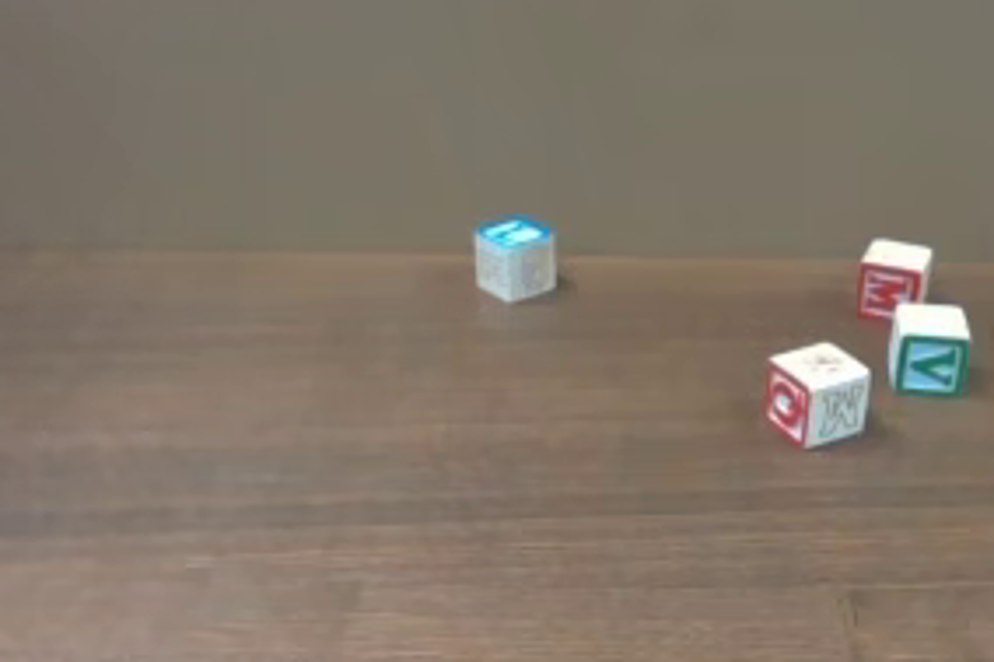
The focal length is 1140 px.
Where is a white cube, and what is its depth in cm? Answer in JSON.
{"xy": [817, 376], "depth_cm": 45.0}
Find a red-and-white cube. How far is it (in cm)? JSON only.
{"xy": [894, 267], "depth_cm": 54.6}
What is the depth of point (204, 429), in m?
0.463
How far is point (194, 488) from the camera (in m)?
0.429
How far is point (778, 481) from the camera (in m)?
0.440
